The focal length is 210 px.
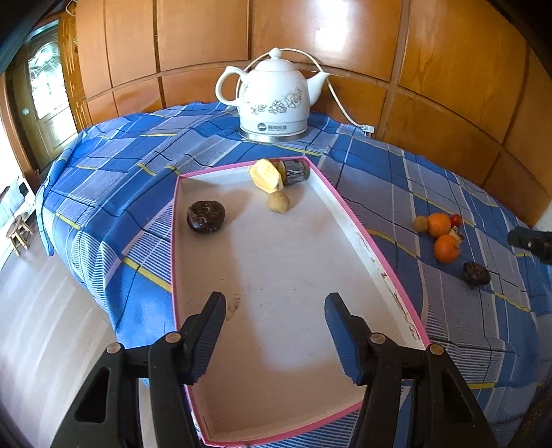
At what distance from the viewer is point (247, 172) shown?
0.289m

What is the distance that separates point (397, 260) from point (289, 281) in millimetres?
131

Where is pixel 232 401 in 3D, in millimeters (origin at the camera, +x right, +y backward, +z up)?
(-32, -127, -126)

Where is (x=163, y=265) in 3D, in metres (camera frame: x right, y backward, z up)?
(-0.118, -0.203, -0.027)

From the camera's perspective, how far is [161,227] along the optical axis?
24.0 cm

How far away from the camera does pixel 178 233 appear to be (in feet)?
0.697

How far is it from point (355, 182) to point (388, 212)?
0.073 meters

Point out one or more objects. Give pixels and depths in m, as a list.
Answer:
- small tan ball [278,202]: 0.244 m
- dark-skinned chunk [296,171]: 0.273 m
- white kettle [274,103]: 0.332 m
- dark round fruit [206,216]: 0.217 m
- tray [359,234]: 0.211 m

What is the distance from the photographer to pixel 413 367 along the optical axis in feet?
0.187

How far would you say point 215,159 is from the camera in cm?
34.7

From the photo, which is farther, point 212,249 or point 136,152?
point 136,152

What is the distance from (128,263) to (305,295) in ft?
0.657

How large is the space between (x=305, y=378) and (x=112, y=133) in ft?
2.716

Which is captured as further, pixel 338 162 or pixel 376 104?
pixel 376 104

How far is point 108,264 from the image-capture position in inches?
7.39

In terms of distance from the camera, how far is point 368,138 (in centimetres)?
46.0

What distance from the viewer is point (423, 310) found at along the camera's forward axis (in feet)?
0.563

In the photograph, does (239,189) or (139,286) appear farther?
(239,189)
